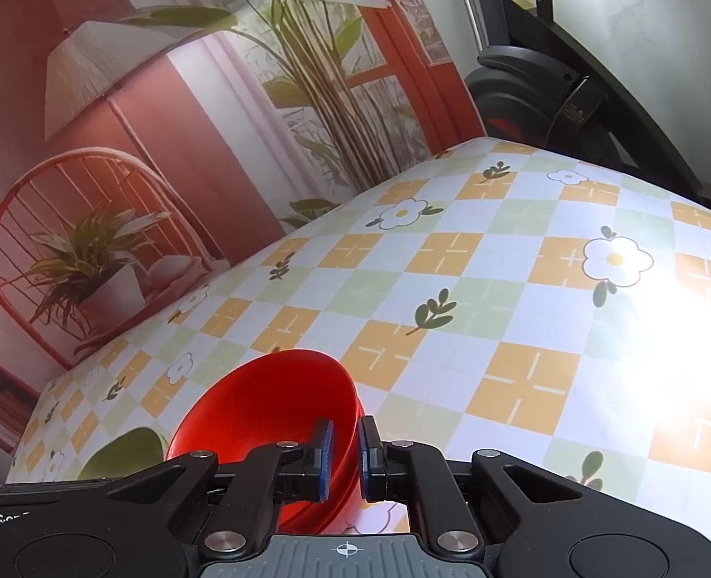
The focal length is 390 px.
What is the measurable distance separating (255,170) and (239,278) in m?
0.204

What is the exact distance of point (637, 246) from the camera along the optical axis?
241 millimetres

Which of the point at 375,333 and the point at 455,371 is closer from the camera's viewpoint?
the point at 455,371

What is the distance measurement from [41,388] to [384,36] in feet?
3.120

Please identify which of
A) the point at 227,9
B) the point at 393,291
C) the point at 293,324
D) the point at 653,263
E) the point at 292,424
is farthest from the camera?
the point at 227,9

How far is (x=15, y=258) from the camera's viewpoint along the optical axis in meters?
0.494

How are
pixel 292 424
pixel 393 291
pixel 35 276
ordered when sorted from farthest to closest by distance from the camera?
pixel 35 276, pixel 393 291, pixel 292 424

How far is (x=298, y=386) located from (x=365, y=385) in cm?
8.6

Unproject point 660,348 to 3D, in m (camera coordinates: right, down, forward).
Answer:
(0.181, 0.029, 0.180)

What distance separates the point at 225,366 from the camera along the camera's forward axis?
1.181 ft

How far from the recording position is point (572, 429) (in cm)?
17.7

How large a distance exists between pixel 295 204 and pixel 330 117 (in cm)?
15.7

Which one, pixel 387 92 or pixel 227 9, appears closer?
pixel 227 9

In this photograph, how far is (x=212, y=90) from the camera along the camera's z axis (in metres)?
0.511

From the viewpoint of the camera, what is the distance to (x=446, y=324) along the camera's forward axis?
0.274 meters

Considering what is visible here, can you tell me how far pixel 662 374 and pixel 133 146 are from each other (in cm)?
66.8

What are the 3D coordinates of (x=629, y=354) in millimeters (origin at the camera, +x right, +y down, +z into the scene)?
(162, 34, 189)

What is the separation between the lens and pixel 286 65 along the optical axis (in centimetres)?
52.6

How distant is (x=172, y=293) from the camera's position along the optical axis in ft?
2.151

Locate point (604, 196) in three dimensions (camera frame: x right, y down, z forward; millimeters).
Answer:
(227, -91, 303)

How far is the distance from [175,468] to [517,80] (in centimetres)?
73.1

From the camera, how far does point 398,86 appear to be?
573 mm

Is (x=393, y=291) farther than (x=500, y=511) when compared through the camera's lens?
Yes
